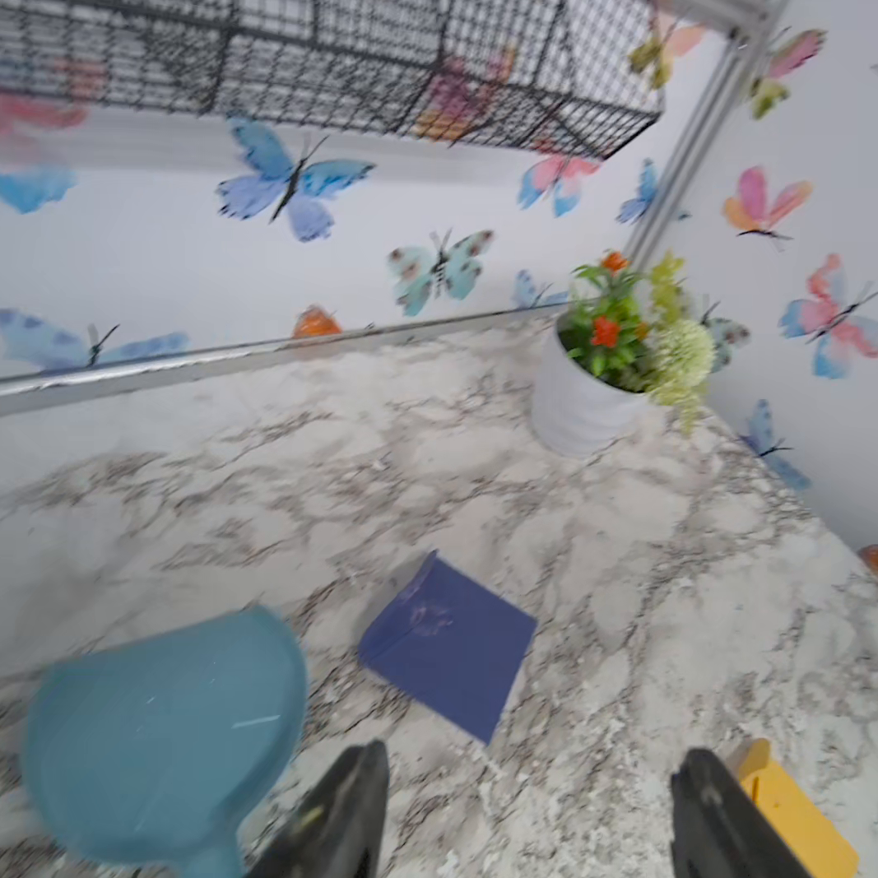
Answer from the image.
How far must the fingertips go to be at the light blue dustpan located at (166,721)? I need it in centimetres. Round it. Just the number.
Answer:
34
